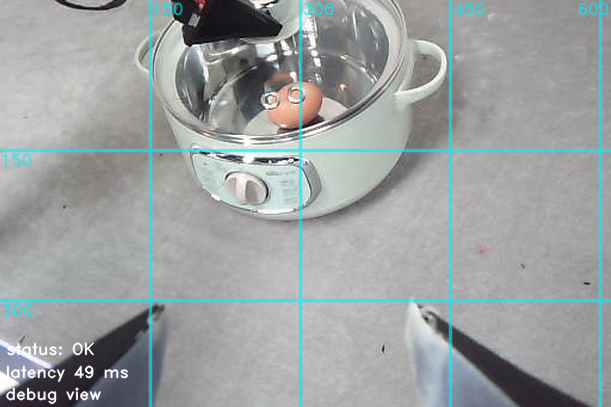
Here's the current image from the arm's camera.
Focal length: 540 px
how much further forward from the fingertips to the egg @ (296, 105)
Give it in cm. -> 42.4 centimeters
